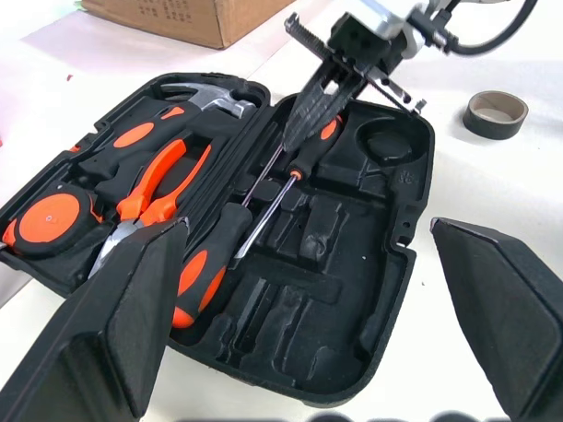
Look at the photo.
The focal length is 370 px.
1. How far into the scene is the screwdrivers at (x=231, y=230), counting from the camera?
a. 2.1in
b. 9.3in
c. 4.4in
b
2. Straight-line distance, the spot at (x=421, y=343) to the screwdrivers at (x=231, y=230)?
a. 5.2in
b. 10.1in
a
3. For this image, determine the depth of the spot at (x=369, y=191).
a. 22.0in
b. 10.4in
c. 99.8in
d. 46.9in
b
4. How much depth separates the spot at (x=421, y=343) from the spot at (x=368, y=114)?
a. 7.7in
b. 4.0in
b
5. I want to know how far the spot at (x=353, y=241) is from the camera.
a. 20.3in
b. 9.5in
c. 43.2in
b
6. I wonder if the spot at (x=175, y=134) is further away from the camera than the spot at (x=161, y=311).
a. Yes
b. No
a
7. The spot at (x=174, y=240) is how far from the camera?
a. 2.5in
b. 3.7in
b
